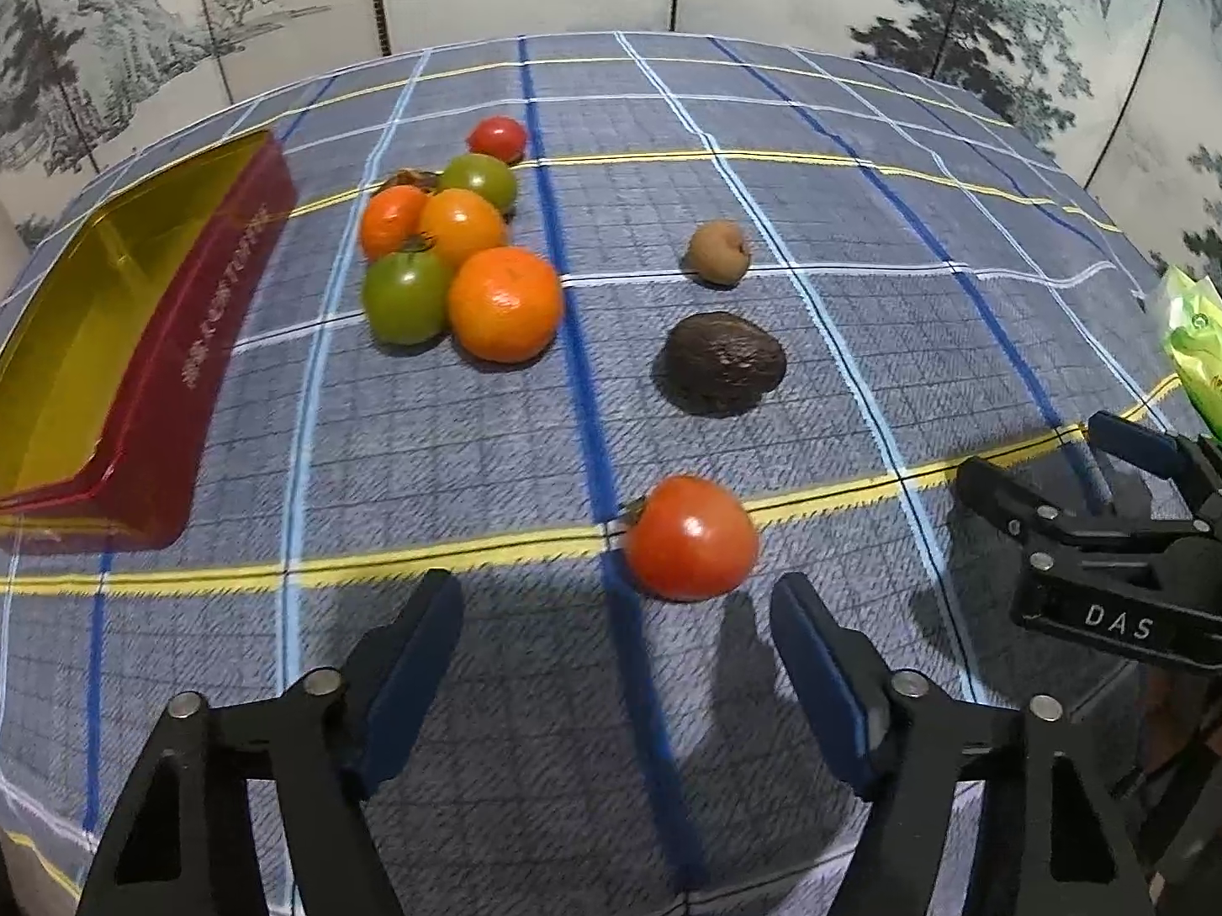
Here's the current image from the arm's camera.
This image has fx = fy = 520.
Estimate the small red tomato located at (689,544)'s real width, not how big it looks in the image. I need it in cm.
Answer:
I'd estimate 3 centimeters.
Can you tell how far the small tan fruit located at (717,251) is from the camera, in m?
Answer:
0.19 meters.
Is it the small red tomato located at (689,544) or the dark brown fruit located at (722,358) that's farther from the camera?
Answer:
The dark brown fruit, I'd say.
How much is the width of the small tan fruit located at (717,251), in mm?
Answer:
I'd estimate 25 millimeters.
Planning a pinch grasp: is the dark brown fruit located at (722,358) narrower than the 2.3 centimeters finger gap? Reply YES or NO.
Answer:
NO
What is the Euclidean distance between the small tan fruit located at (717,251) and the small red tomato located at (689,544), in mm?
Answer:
The distance is about 124 millimeters.
